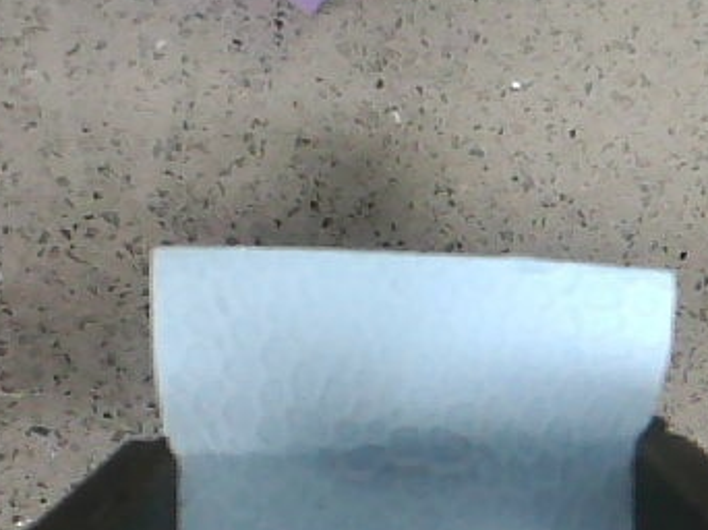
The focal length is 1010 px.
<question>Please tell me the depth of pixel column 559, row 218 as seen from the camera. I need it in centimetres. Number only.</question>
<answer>27.0</answer>
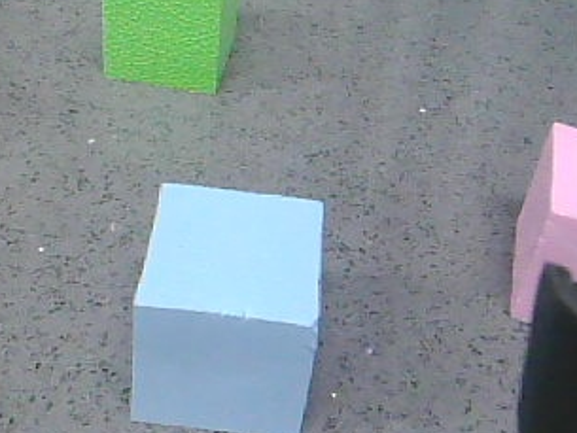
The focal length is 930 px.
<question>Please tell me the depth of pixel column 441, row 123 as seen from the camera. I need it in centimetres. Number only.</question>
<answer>48.5</answer>
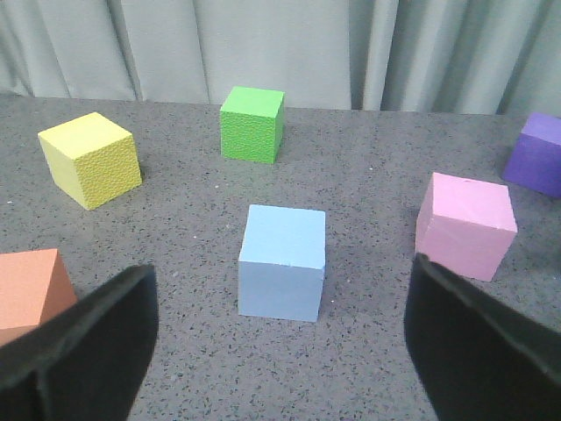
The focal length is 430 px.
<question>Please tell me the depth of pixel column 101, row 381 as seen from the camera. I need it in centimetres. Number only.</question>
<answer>7.9</answer>
